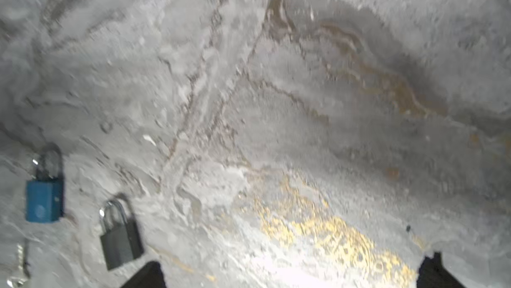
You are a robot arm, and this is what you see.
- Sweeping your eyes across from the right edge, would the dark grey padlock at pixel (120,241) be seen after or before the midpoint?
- after
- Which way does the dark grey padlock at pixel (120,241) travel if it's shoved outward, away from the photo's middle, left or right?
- left
